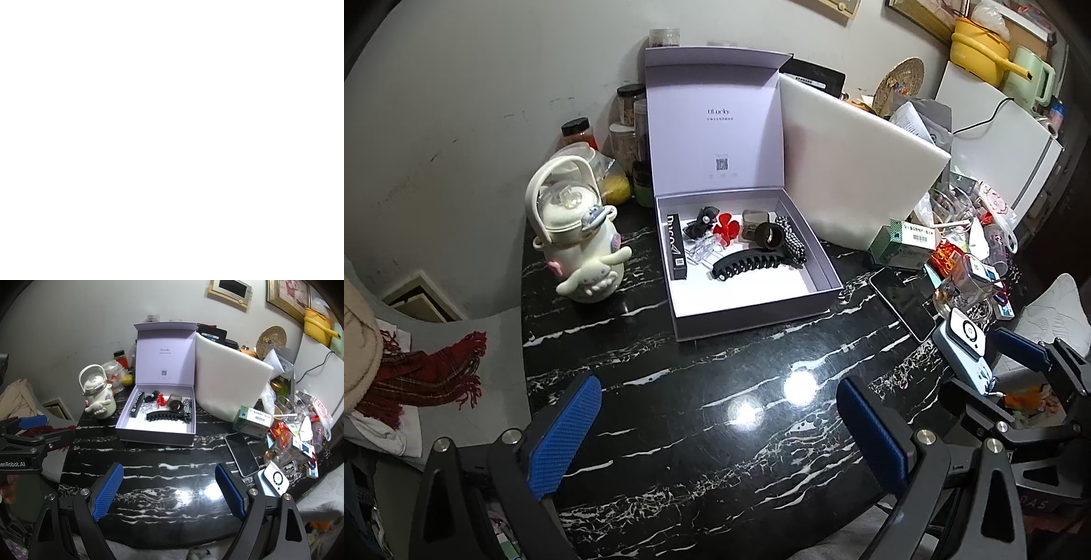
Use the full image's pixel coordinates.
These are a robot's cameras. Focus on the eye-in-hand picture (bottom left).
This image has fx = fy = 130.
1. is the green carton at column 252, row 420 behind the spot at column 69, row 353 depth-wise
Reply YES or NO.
NO
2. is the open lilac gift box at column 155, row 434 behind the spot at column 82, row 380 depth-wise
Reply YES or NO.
NO
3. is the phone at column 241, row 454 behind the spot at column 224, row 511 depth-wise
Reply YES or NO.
YES
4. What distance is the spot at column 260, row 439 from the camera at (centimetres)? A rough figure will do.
39 cm
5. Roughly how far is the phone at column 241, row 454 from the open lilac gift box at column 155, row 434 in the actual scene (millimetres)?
264 mm
